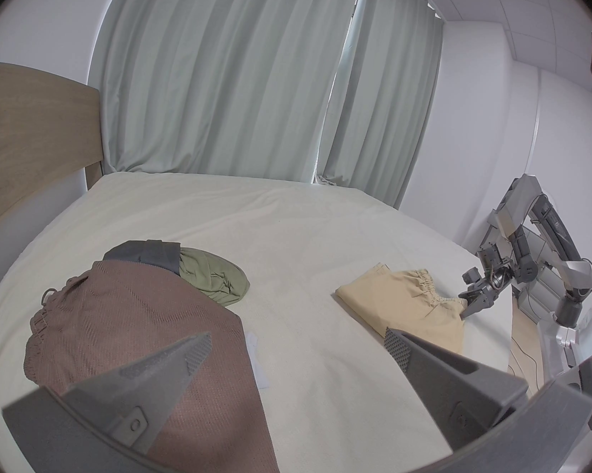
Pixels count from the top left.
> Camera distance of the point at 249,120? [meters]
1.020 m
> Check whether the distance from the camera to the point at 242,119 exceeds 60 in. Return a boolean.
false
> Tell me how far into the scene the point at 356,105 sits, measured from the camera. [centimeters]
123.6 cm
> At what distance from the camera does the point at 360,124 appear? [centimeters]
135.1 cm
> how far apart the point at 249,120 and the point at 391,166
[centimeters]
149.1 cm
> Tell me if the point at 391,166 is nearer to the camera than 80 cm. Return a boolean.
false
